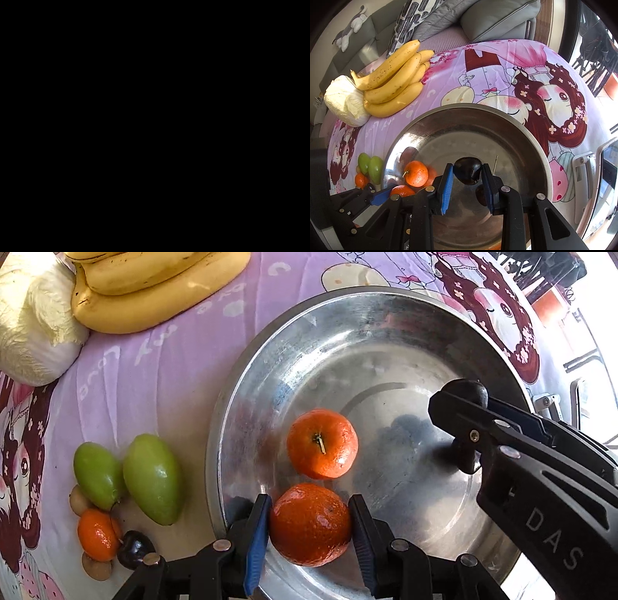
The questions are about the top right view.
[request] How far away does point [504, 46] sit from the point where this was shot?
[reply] It's about 24.6 centimeters away.
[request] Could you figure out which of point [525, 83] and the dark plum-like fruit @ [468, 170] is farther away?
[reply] The more distant is point [525, 83].
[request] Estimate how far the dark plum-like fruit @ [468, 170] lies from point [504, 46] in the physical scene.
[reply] About 32.8 centimeters.
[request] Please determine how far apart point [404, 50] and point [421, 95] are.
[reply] I get 10.9 centimeters.
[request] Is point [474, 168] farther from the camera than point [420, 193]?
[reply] yes
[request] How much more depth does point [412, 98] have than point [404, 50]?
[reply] 6.3 centimeters more distance.
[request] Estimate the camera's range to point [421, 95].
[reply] Around 23.0 centimeters.
